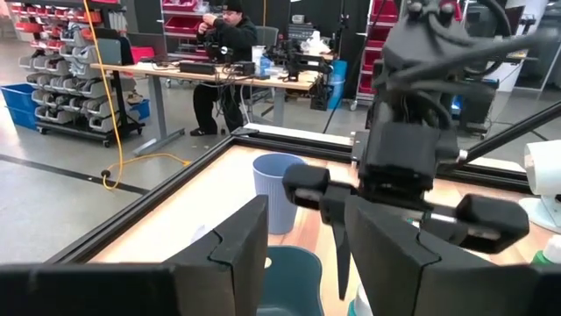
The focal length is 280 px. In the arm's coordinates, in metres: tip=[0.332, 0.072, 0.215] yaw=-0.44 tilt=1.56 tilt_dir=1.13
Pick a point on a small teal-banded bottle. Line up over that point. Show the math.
Small teal-banded bottle: at (546, 254)
Spot straight below the gripper: below the picture
Offset right in the picture ≈ 0.282 m
Offset up in the picture ≈ 0.153 m
Picture right, in the arm's axes = (cos(yaw), sin(yaw)) = (cos(-0.44), sin(-0.44)) = (0.905, -0.426)
Picture up, in the arm's axes = (-sin(yaw), cos(yaw)) = (0.426, 0.905)
Move = offset right × picture right + offset up × picture up = 0.282 × (0.905, -0.426) + 0.153 × (0.426, 0.905) = (0.320, 0.018) m
New position = tip + move = (0.332, 0.072) + (0.320, 0.018) = (0.652, 0.090) m
Distance to move = √(0.320² + 0.018²) = 0.321 m
Lined up before the move (within 0.02 m)? 0.321 ≥ 0.02, so no
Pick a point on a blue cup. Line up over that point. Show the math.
Blue cup: at (272, 165)
Spot straight below the gripper: below the picture
Offset right in the picture ≈ -0.021 m
Offset up in the picture ≈ 0.313 m
Picture right, in the arm's axes = (cos(yaw), sin(yaw)) = (cos(-0.44), sin(-0.44)) = (0.905, -0.426)
Picture up, in the arm's axes = (-sin(yaw), cos(yaw)) = (0.426, 0.905)
Move = offset right × picture right + offset up × picture up = -0.021 × (0.905, -0.426) + 0.313 × (0.426, 0.905) = (0.114, 0.292) m
New position = tip + move = (0.332, 0.072) + (0.114, 0.292) = (0.446, 0.364) m
Distance to move = √(0.114² + 0.292²) = 0.313 m
Lined up before the move (within 0.02 m)? 0.313 ≥ 0.02, so no
